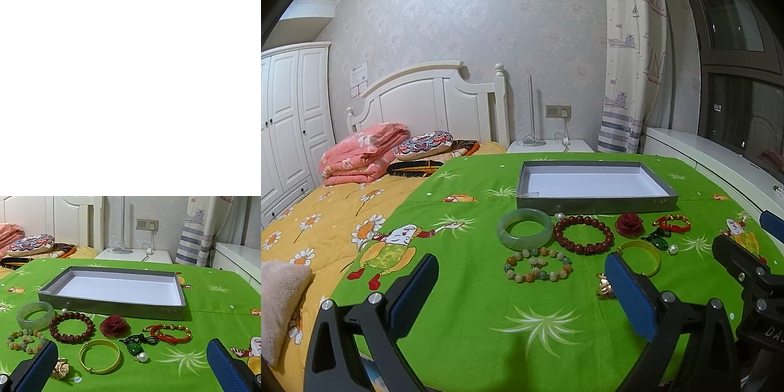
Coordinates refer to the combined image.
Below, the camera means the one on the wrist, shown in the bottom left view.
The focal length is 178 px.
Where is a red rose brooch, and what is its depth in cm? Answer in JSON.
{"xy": [115, 325], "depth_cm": 27.5}
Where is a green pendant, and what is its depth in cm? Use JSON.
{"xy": [135, 344], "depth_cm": 25.6}
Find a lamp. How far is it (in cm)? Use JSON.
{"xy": [123, 248], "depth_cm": 138.1}
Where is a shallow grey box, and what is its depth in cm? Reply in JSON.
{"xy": [114, 307], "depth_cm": 32.0}
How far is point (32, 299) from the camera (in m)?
0.369
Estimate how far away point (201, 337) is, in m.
0.279
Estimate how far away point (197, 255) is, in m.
1.050
